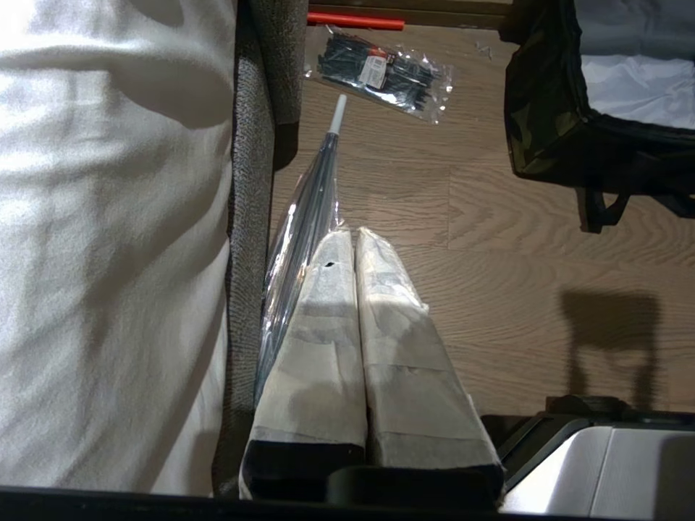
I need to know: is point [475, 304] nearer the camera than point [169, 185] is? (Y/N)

N

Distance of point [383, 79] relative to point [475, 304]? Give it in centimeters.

37.2

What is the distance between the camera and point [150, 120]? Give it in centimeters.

18.9

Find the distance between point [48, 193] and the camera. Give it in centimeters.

14.0

